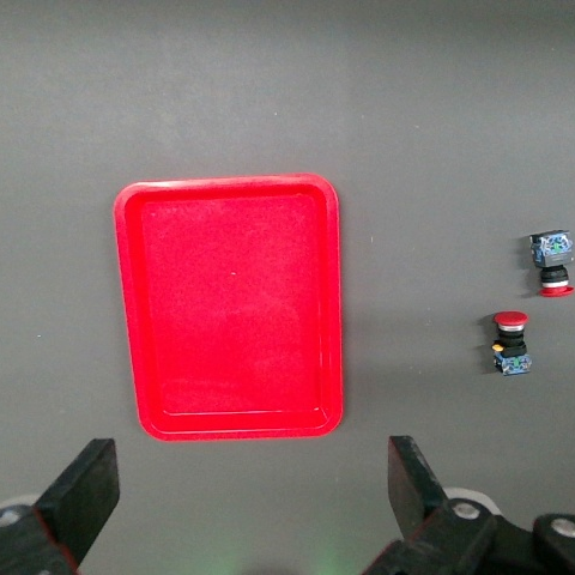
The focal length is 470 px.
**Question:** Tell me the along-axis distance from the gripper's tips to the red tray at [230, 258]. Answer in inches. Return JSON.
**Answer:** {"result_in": 16.9}

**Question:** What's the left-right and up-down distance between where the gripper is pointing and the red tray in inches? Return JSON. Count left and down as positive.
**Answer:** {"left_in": 2.3, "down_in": -2.7}

